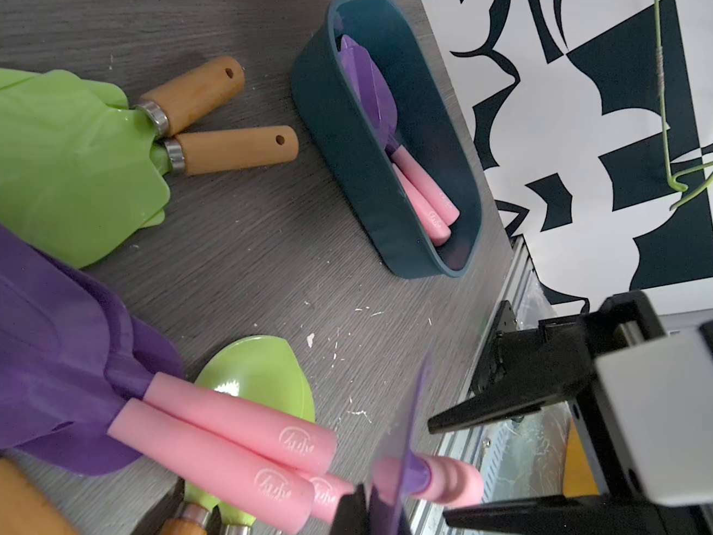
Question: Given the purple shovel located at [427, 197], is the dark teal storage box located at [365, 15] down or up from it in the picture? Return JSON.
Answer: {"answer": "up"}

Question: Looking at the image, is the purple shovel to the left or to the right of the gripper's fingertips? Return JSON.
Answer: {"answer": "right"}

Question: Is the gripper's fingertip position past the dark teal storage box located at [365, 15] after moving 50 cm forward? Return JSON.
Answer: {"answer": true}

